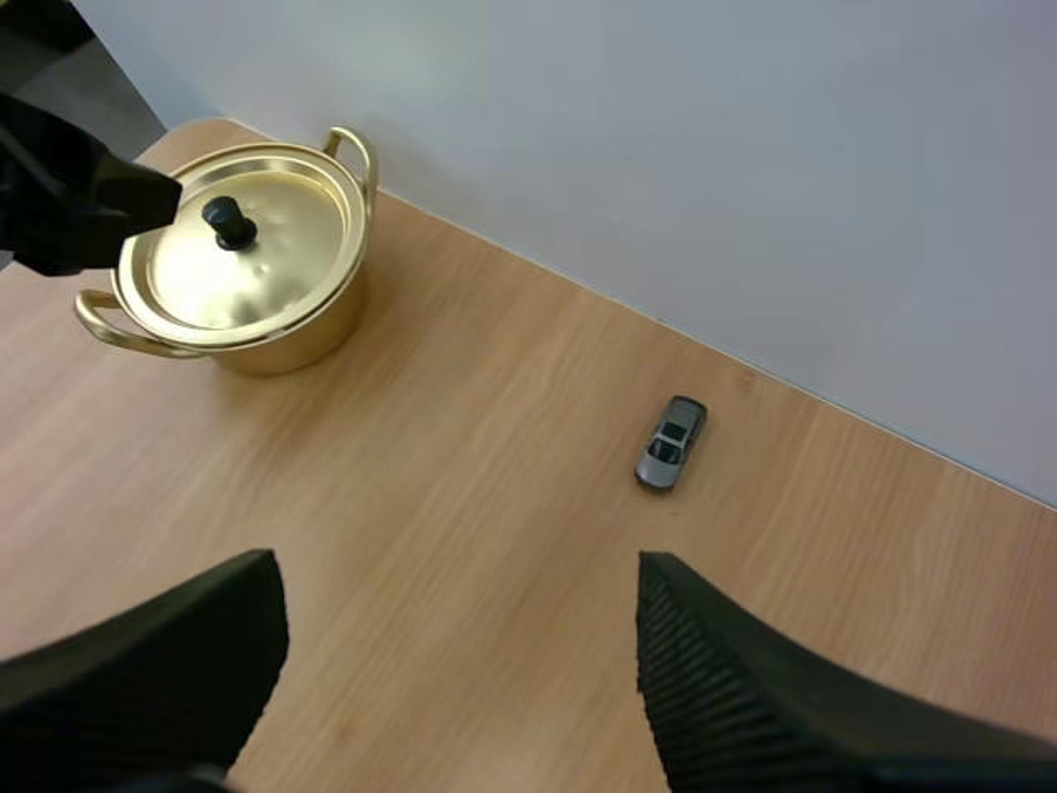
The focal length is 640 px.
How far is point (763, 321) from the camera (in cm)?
39.8
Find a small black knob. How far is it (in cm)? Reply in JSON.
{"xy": [236, 232], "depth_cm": 40.5}
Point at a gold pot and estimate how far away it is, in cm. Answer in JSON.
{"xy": [258, 289], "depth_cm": 40.3}
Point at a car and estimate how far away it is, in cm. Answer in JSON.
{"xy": [658, 470], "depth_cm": 39.6}
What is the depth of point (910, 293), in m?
0.316
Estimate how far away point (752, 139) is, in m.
0.296
